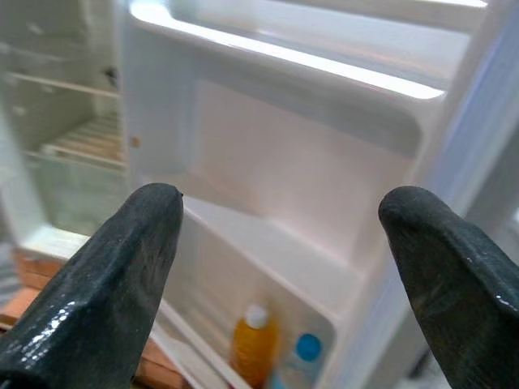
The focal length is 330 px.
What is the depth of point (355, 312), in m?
0.277
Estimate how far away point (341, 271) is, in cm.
33.3
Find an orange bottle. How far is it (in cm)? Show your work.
Position in the image: (252, 344)
Opposite edges: (232, 343), (277, 350)
Size in the image = √((277 - 232)² + (350 - 343)²) = 46 px
Actual size ≈ 6.3 cm
Distance from the camera = focal length × actual size / size in the image = 330 × 6.3 / 46 = 45.2 cm
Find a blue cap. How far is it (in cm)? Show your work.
Position in the image: (308, 347)
Opposite edges: (299, 356), (317, 338)
Size in the image = √((317 - 299)² + (356 - 338)²) = 25 px
Actual size ≈ 3.0 cm
Distance from the camera = focal length × actual size / size in the image = 330 × 3.0 / 25 = 39.6 cm
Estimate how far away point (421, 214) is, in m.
0.084
